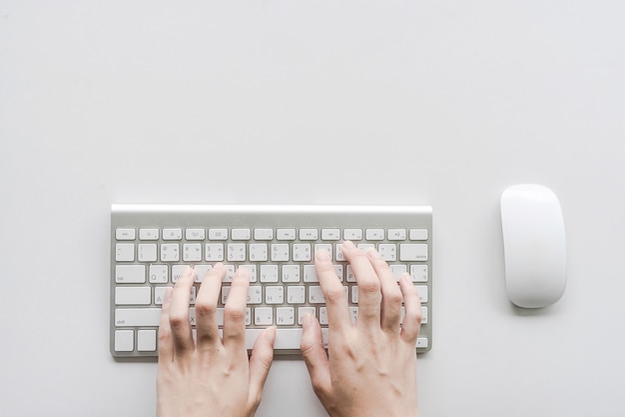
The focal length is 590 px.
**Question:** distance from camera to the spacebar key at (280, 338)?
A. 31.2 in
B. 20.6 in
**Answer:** B

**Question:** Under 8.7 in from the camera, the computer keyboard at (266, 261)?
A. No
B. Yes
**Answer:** A

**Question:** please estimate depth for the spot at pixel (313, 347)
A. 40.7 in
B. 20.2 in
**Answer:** B

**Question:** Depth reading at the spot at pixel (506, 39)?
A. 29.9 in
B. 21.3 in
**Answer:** B

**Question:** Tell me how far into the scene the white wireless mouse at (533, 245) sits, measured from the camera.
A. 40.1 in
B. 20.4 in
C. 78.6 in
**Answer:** B

